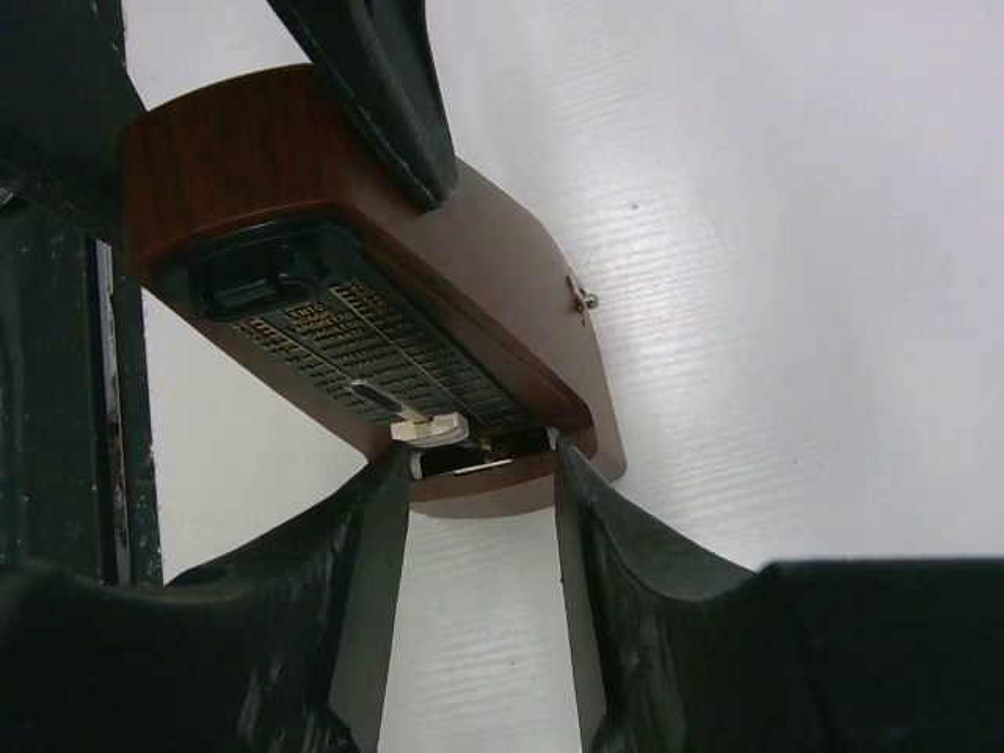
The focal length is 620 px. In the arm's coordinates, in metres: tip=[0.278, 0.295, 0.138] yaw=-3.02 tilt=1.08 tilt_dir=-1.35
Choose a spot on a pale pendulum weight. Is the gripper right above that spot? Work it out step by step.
Pale pendulum weight: pixel (427, 424)
Spot straight below the gripper: (520, 472)
Gap right in the picture ≈ -0.019 m
Gap up in the picture ≈ 0.011 m
Picture right, in the arm's axes = (cos(yaw), sin(yaw)) = (cos(-3.02), sin(-3.02)) = (-0.993, -0.121)
Picture up, in the arm's axes = (-sin(yaw), cos(yaw)) = (0.121, -0.993)
Move = gap right × picture right + gap up × picture up = -0.019 × (-0.993, -0.121) + 0.011 × (0.121, -0.993) = (0.020, -0.009) m
New position = tip + move = (0.278, 0.295) + (0.020, -0.009) = (0.298, 0.286) m
Distance to move = √(0.020² + (-0.009)²) = 0.022 m
Lined up (within 0.02 m)? 0.022 ≥ 0.02, so no
